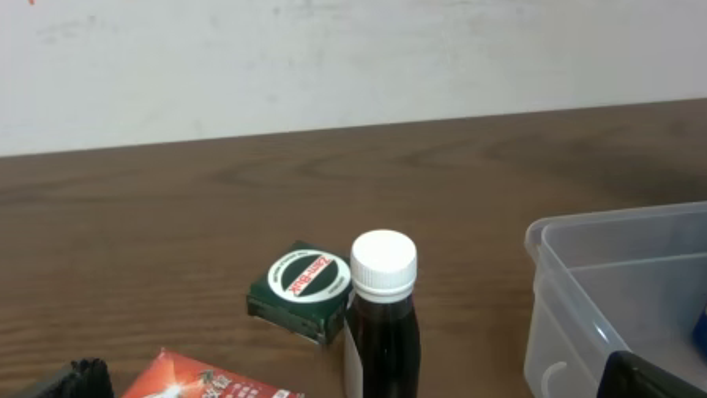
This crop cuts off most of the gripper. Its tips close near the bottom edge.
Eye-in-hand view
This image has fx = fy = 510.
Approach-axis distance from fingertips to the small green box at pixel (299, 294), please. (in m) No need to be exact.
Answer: around 0.20 meters
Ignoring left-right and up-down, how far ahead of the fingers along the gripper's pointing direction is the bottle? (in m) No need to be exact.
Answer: around 0.11 meters
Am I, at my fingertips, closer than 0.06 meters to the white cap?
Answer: no
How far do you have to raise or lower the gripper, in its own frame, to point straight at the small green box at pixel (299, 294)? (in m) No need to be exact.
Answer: 0.13 meters down
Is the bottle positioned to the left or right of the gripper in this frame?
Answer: right
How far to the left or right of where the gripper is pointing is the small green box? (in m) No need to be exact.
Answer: 0.03 meters left
